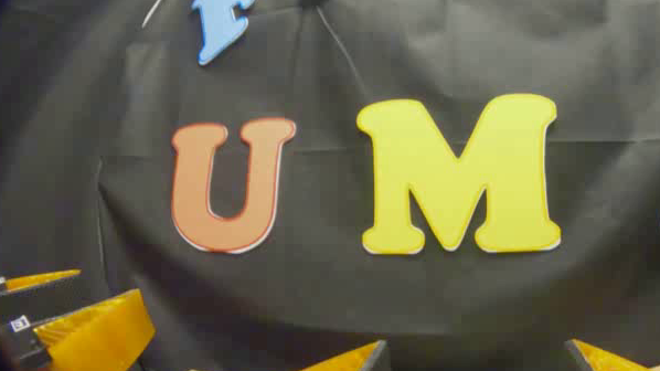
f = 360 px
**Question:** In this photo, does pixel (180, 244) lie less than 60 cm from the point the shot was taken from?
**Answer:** no

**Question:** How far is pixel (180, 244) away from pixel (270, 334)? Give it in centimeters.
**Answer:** 29.9 cm

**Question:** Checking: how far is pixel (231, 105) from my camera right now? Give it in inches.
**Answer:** 31.1 in

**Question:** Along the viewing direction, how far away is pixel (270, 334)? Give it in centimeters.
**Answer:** 69.9 cm

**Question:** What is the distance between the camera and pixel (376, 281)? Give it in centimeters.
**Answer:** 61.7 cm

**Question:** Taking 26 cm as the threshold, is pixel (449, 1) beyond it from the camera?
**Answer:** yes

